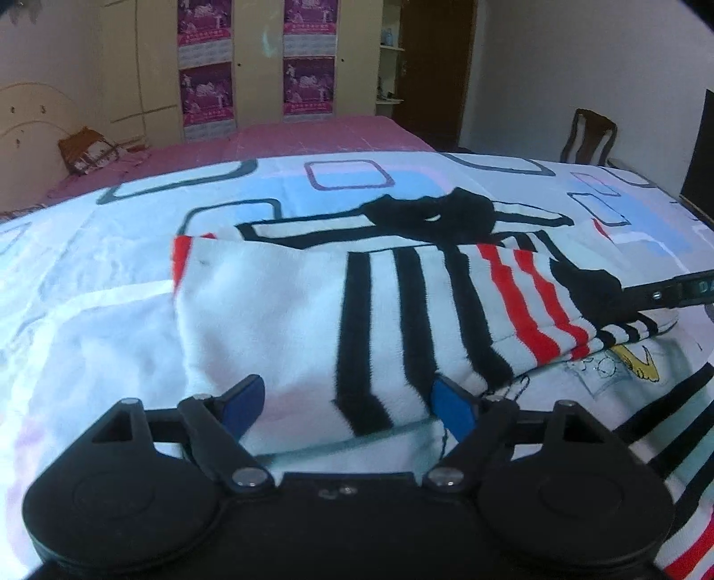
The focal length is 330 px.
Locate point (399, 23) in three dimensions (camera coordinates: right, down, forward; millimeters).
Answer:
(435, -2406, 2084)

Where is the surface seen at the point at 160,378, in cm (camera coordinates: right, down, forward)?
(-10.8, 4.3, 16.5)

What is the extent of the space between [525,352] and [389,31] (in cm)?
301.0

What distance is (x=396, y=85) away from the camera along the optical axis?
8.254 feet

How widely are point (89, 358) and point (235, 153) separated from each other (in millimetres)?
1307

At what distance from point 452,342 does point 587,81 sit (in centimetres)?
260.1

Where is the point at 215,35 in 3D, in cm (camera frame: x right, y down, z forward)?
(-89.3, -178.3, 154.0)

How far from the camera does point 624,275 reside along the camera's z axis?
260mm

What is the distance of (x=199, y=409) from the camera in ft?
0.286

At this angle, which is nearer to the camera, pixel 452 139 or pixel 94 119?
pixel 94 119

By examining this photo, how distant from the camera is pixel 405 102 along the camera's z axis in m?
2.650

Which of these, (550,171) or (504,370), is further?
(550,171)

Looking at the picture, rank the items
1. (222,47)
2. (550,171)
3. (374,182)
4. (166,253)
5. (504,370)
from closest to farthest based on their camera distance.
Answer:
1. (504,370)
2. (166,253)
3. (374,182)
4. (550,171)
5. (222,47)

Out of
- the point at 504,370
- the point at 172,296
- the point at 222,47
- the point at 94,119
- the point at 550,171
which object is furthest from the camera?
the point at 222,47

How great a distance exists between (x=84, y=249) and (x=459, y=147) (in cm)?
363.1

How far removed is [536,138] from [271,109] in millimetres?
2108

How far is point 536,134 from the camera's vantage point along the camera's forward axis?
216.4 centimetres

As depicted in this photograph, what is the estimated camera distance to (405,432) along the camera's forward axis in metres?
0.149

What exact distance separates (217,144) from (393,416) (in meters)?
1.703

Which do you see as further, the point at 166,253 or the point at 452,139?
the point at 452,139

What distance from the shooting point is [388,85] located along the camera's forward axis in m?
2.486

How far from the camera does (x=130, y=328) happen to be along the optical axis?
192mm

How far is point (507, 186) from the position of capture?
42.6 cm
